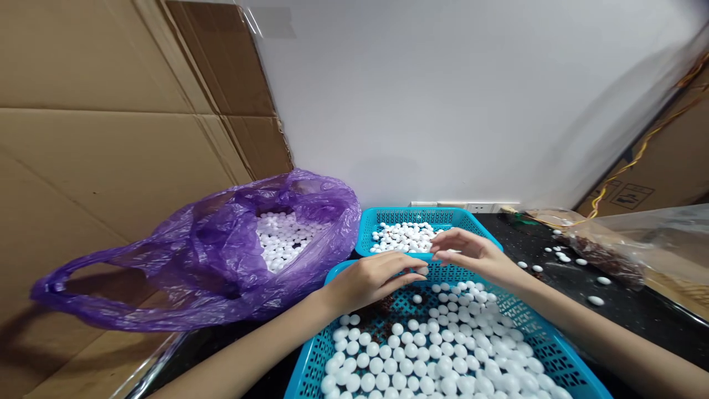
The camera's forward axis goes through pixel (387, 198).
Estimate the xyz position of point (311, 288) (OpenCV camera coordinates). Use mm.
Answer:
(-117, 184, 273)

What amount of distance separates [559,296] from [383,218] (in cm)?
36.6

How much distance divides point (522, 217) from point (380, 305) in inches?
19.62

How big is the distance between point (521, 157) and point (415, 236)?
404mm

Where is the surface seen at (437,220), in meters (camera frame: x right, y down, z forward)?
(0.142, 0.082, 0.500)

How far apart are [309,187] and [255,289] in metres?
0.315

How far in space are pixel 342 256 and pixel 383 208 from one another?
0.221 m

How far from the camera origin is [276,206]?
461 millimetres

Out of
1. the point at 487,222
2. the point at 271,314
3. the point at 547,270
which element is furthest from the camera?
the point at 487,222

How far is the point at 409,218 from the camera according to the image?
498 mm

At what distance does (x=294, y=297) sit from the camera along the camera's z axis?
253mm

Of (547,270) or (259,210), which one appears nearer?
(547,270)

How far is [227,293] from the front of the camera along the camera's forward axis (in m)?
0.291

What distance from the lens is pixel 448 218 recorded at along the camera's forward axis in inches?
19.76

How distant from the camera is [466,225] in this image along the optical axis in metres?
0.455

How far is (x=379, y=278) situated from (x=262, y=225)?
39.2 centimetres

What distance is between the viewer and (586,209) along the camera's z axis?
1.811 ft

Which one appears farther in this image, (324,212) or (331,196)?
(324,212)

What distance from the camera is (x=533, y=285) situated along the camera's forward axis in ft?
0.671

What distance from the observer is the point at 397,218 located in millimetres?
495

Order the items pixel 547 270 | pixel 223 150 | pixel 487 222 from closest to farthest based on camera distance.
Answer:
1. pixel 547 270
2. pixel 223 150
3. pixel 487 222

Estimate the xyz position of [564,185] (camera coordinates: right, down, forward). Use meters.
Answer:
(0.526, -0.049, 0.527)

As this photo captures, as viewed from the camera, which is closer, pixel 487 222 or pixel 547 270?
pixel 547 270
